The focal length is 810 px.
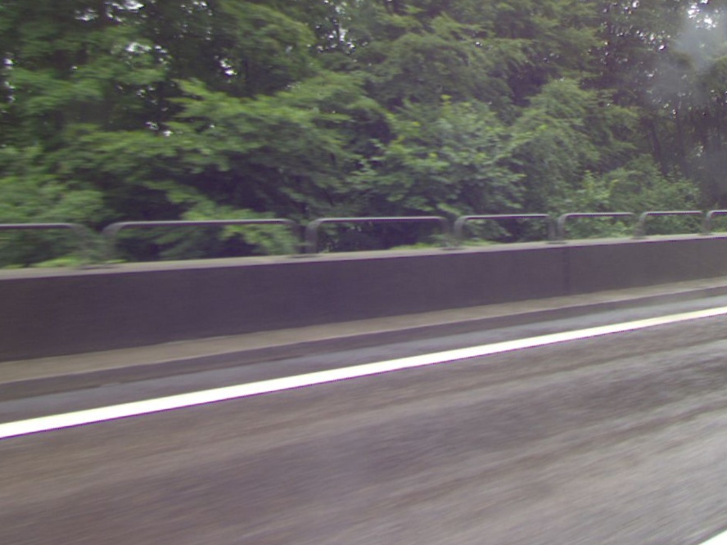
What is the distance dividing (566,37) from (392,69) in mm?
10056

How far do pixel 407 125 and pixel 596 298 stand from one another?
7.50m

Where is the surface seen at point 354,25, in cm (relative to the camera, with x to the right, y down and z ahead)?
(-21, -633, 2131)

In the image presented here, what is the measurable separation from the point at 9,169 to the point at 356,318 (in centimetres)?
961

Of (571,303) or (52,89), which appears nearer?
(571,303)

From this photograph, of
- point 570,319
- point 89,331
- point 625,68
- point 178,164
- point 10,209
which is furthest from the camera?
point 625,68

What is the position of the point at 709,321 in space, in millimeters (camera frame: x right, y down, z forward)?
(4179, 571, 9623)

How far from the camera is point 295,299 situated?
861 cm

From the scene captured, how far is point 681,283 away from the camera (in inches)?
483

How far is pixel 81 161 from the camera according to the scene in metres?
17.3

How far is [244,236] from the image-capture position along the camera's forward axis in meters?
13.6

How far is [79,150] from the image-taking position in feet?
49.3

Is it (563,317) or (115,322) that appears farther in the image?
(563,317)

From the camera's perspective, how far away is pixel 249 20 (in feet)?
64.5

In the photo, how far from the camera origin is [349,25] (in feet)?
69.8

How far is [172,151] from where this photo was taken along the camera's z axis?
1350 cm

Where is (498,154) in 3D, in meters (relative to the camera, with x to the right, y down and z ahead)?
(2.82, -2.36, 16.56)

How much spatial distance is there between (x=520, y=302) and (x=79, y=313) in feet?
17.7

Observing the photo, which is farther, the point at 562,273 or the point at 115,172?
the point at 115,172

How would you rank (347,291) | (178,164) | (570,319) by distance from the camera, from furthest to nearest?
(178,164) → (570,319) → (347,291)

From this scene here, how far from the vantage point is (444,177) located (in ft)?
61.8

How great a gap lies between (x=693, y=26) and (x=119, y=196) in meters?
29.8

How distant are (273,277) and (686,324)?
4.87m
